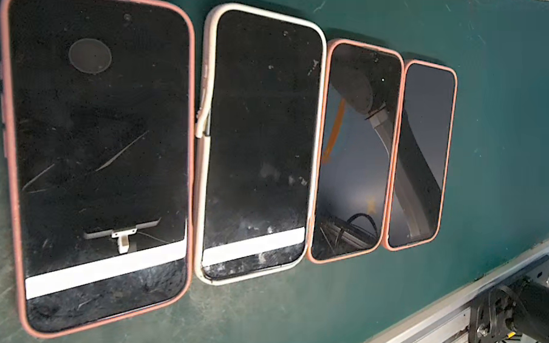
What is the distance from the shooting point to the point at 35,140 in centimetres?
20.6

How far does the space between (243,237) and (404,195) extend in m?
0.145

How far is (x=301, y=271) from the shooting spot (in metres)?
0.303

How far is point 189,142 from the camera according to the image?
236mm

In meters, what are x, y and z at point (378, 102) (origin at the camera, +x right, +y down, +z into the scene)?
(0.080, -0.048, 0.297)

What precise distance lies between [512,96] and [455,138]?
0.352 ft

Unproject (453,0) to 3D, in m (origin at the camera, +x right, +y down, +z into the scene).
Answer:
(0.156, -0.140, 0.320)

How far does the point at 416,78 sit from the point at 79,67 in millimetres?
227

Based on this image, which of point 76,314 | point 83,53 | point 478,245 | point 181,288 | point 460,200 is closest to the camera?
point 83,53

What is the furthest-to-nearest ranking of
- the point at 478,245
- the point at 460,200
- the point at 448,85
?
the point at 478,245, the point at 460,200, the point at 448,85

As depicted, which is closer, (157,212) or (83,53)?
(83,53)

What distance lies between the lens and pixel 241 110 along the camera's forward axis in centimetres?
24.6

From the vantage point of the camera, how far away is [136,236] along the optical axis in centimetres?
23.6

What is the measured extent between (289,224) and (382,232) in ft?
0.310

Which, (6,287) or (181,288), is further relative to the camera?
(181,288)

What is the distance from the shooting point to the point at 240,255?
268 mm

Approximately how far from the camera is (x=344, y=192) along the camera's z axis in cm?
30.0

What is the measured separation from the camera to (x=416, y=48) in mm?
311

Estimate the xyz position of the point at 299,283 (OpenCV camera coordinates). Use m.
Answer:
(0.022, 0.074, 0.305)

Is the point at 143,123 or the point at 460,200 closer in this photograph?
the point at 143,123

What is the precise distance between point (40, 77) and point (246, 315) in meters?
0.174

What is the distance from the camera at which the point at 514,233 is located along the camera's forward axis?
46.2 cm

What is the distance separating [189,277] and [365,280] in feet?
0.492
